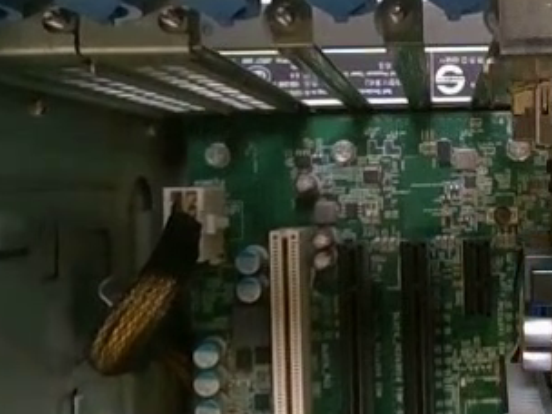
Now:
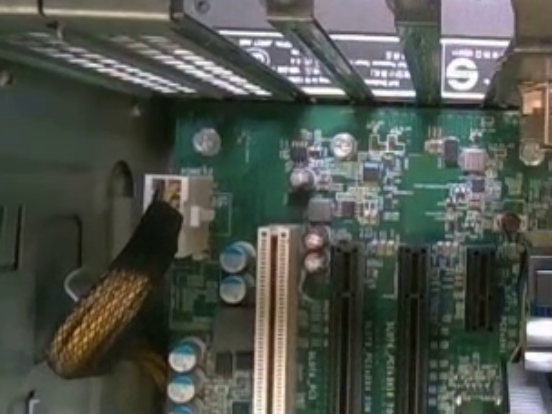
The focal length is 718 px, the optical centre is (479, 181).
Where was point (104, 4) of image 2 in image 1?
[132, 41]
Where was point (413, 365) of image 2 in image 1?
[419, 352]
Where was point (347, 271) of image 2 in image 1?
[353, 267]
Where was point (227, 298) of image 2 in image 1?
[244, 298]
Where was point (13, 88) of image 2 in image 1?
[46, 116]
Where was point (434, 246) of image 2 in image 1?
[433, 240]
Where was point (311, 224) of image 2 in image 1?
[318, 225]
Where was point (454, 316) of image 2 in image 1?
[455, 304]
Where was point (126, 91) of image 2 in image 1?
[141, 113]
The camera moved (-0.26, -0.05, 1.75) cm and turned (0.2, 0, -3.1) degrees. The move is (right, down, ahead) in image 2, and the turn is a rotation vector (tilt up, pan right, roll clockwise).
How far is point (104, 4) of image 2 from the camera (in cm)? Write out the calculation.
In image 1: (132, 41)
Lens distortion: small
Without the rotation = (132, 41) rotated by (-0.2, 0, 3.1) degrees = (140, 25)
Disparity in x = 140 - 104 = 36 px
Pixels from centre = 140 - 479 = -339 px
Depth = (focal length · move right - pixels from centre · move ahead) / disparity = (718 · (-0.26) - (-339) · 1.75) / 36 = (-186.68 - (-593.25)) / 36 = 406.57 / 36 = 11.3 cm
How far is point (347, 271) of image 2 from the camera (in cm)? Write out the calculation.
In image 1: (353, 267)
Lens distortion: small
Without the rotation = (353, 267) rotated by (-0.2, 0, 3.1) degrees = (348, 263)
Disparity in y = 263 - 271 = -8 px, too small to triangulate
Estimated depth ≈ 21.8 cm
